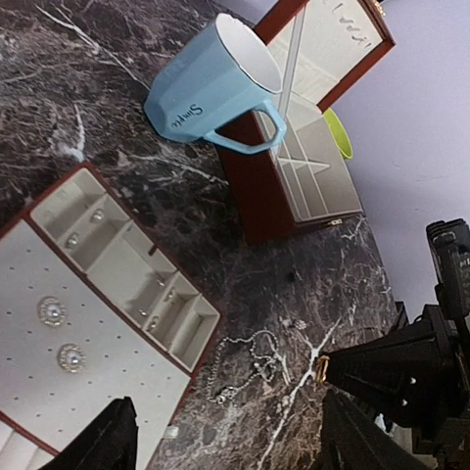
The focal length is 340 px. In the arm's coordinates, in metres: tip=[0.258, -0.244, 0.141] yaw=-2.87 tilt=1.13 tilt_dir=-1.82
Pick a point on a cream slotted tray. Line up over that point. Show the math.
Cream slotted tray: at (139, 325)
Spot straight below the gripper: (86, 400)
Error right in the image ≈ 0.032 m
Error up in the image ≈ 0.049 m
Image right, in the arm's axes = (cos(yaw), sin(yaw)) = (cos(-2.87), sin(-2.87)) = (-0.963, -0.268)
Image up, in the arm's axes = (-sin(yaw), cos(yaw)) = (0.268, -0.963)
Move = error right · image right + error up · image up = 0.032 · (-0.963, -0.268) + 0.049 · (0.268, -0.963) = (-0.018, -0.056) m
Goal = tip + move = (0.258, -0.244) + (-0.018, -0.056) = (0.240, -0.300) m
Length of the move = √((-0.018)² + (-0.056)²) = 0.059 m
Lined up before the move (within 0.02 m)? 0.059 ≥ 0.02, so no
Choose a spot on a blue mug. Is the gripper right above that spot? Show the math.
Blue mug: at (224, 75)
Spot straight below the gripper: (86, 400)
Error right in the image ≈ 0.028 m
Error up in the image ≈ 0.213 m
Image right, in the arm's axes = (cos(yaw), sin(yaw)) = (cos(-2.87), sin(-2.87)) = (-0.963, -0.268)
Image up, in the arm's axes = (-sin(yaw), cos(yaw)) = (0.268, -0.963)
Move = error right · image right + error up · image up = 0.028 · (-0.963, -0.268) + 0.213 · (0.268, -0.963) = (0.030, -0.213) m
Goal = tip + move = (0.258, -0.244) + (0.030, -0.213) = (0.288, -0.457) m
Length of the move = √(0.030² + (-0.213)²) = 0.215 m
Lined up (within 0.02 m)? 0.215 ≥ 0.02, so no
